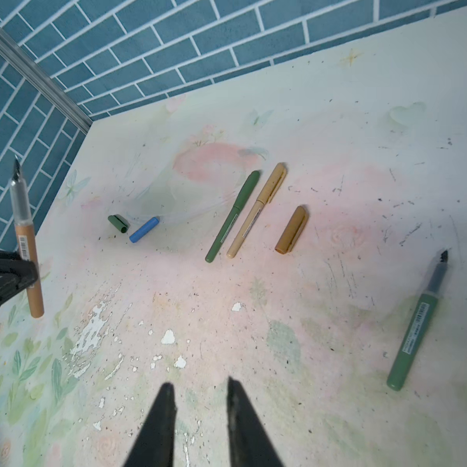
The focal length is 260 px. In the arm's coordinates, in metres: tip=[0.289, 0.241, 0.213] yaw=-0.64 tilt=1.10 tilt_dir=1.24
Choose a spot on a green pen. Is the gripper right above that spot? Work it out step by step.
Green pen: pixel (248, 185)
Where the gripper would land: (303, 408)
Offset right in the picture ≈ -0.017 m
Offset up in the picture ≈ 0.253 m
Picture right, in the arm's axes = (cos(yaw), sin(yaw)) = (cos(-0.64), sin(-0.64)) = (0.802, -0.597)
Picture up, in the arm's axes = (-sin(yaw), cos(yaw)) = (0.597, 0.802)
Move = offset right * picture right + offset up * picture up = -0.017 * (0.802, -0.597) + 0.253 * (0.597, 0.802) = (0.137, 0.213) m
Target = tip + move = (0.289, 0.241) + (0.137, 0.213) = (0.426, 0.454) m
Distance to move = sqrt(0.137^2 + 0.213^2) = 0.253 m
Lined up (within 0.02 m)? 0.253 >= 0.02, so no
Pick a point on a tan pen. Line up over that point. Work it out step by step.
Tan pen: pixel (274, 182)
Where the gripper would land: (303, 408)
Offset right in the picture ≈ 0.017 m (measured parallel to the ground, though from here the point appears left of the landing spot)
Offset up in the picture ≈ 0.243 m
Picture right, in the arm's axes = (cos(yaw), sin(yaw)) = (cos(-0.64), sin(-0.64)) = (0.802, -0.597)
Picture up, in the arm's axes = (-sin(yaw), cos(yaw)) = (0.597, 0.802)
Move = offset right * picture right + offset up * picture up = 0.017 * (0.802, -0.597) + 0.243 * (0.597, 0.802) = (0.159, 0.185) m
Target = tip + move = (0.289, 0.241) + (0.159, 0.185) = (0.448, 0.426) m
Distance to move = sqrt(0.159^2 + 0.185^2) = 0.244 m
Already lined up (within 0.02 m)? 0.244 >= 0.02, so no
